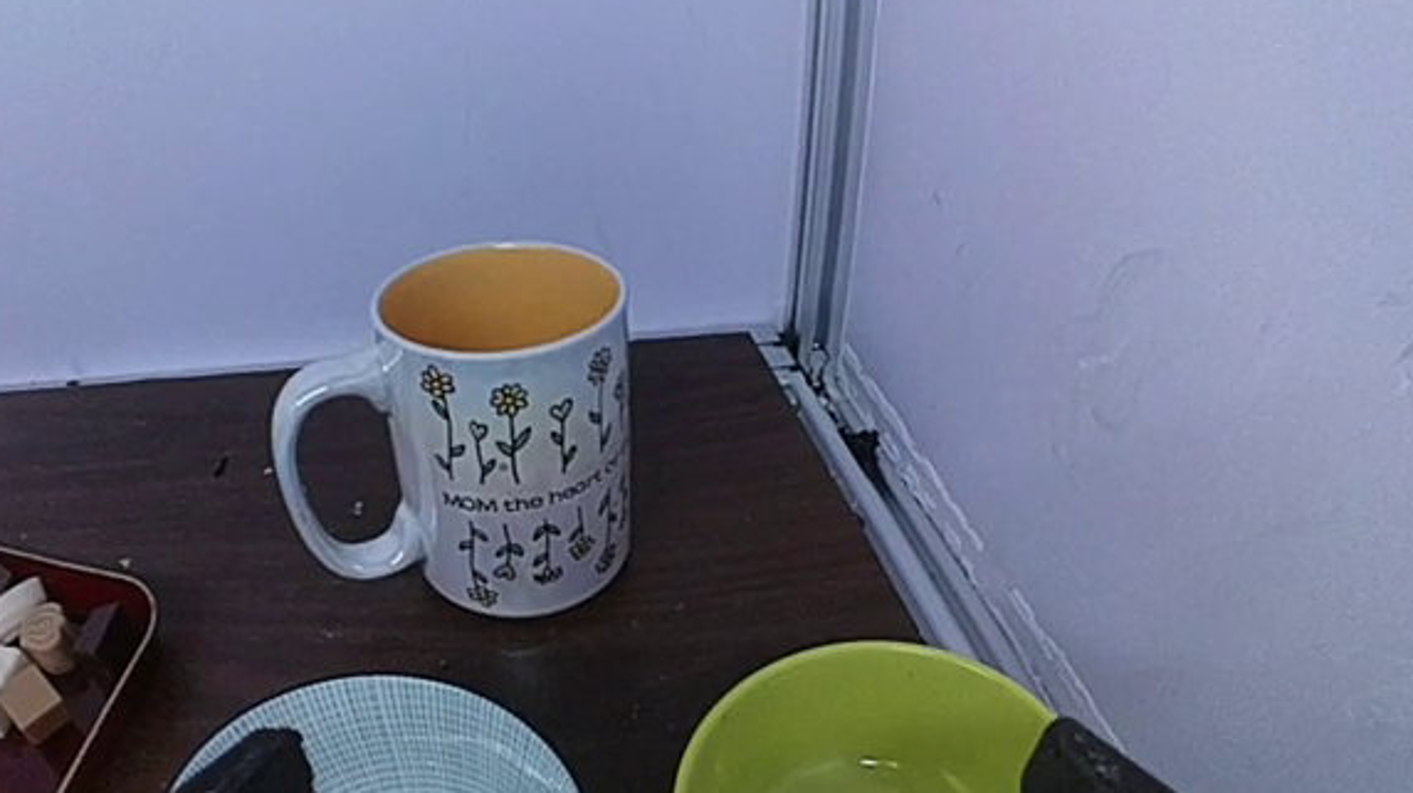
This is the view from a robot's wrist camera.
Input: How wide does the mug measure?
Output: 12.0cm.
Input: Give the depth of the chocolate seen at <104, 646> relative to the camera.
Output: 24.1cm.
